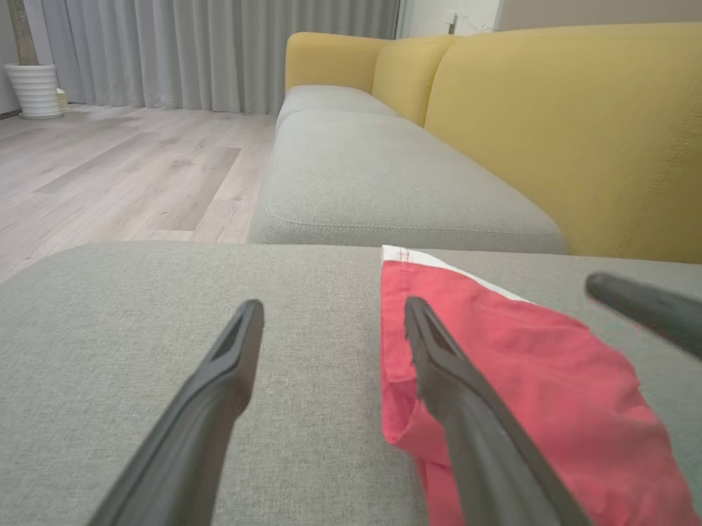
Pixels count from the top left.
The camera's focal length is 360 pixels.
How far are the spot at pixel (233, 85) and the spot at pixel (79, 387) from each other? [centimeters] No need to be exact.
366 centimeters

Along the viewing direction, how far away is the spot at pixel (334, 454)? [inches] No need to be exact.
8 inches

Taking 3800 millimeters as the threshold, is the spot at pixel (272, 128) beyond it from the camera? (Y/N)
N

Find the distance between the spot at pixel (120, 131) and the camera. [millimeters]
2368 millimeters

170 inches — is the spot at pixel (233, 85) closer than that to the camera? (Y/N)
Y

